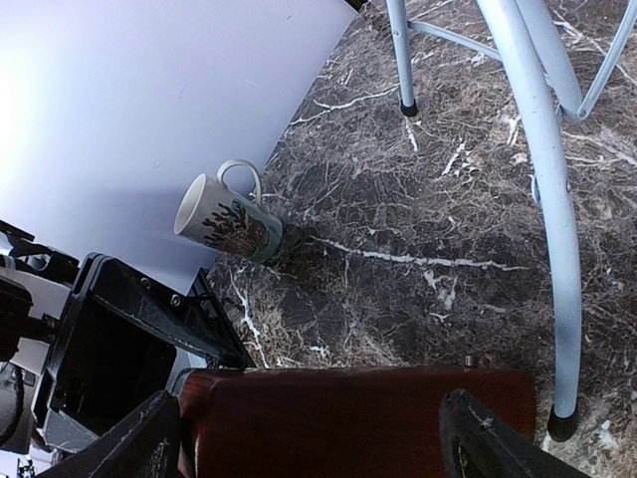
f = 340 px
Q: What advance is still needed to bring the fingertips level with the mug?
A) 339mm
B) 212mm
C) 132mm
D) 543mm
A: A) 339mm
Q: For alignment with the mug, what lateral step should the arm take?
A) left: 120mm
B) right: 120mm
A: A) left: 120mm
